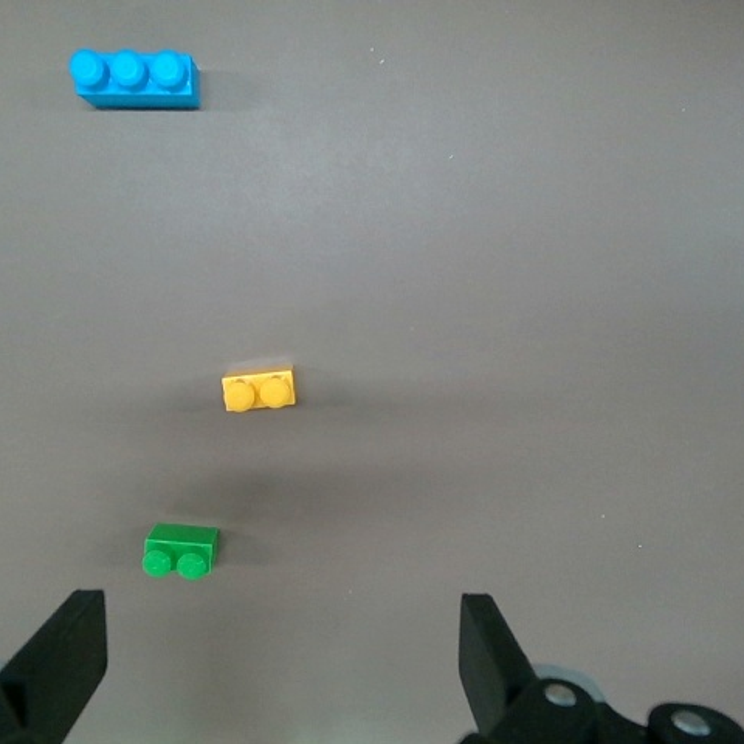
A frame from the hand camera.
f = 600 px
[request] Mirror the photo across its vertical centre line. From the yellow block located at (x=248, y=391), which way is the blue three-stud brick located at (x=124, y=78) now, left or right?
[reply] Right
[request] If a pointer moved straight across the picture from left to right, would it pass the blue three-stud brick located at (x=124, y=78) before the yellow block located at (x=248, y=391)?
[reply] Yes
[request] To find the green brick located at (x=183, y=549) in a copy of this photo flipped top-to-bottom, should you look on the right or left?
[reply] Left
